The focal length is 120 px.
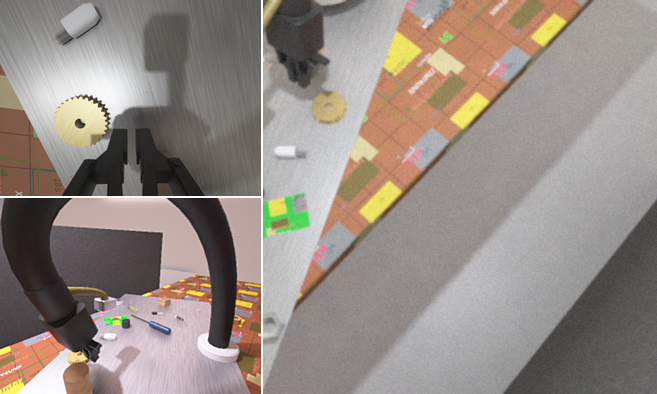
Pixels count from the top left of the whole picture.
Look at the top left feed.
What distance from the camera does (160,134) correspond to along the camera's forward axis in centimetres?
13.1

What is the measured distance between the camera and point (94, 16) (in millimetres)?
99

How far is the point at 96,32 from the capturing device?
0.111 m

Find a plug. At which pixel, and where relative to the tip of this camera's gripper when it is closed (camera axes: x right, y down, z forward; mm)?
(74, 23), offset (-48, -94, 1)

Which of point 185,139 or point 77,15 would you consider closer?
point 77,15

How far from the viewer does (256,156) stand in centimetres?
13.8

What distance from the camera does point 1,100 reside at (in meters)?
0.123

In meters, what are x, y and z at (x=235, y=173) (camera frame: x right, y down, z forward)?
(0.129, 0.092, 0.142)

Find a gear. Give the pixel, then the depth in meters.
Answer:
[73, 125], 0.116 meters

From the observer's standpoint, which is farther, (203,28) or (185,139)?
(185,139)

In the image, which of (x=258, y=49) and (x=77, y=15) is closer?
(x=77, y=15)

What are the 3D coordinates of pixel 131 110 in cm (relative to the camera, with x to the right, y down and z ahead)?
(0.1, 1.4, 12.6)

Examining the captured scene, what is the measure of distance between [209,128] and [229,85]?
5.1 centimetres

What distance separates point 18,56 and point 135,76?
118 mm

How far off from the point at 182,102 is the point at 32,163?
0.188 m

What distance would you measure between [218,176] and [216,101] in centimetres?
9.6

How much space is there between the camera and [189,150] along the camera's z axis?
13.5 cm

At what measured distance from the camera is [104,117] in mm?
115

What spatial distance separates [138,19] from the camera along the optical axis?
0.361 feet
